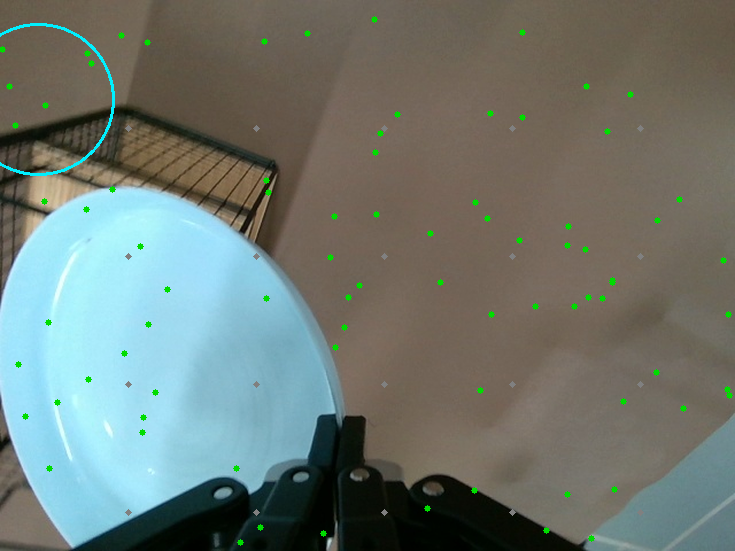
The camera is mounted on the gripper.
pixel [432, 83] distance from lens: 439 mm
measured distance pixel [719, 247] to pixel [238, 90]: 593 mm
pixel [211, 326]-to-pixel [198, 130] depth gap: 270 mm
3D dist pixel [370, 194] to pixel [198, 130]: 188 mm
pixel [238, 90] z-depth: 430 mm
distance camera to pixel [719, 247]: 548 mm
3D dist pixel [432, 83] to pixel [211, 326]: 360 mm
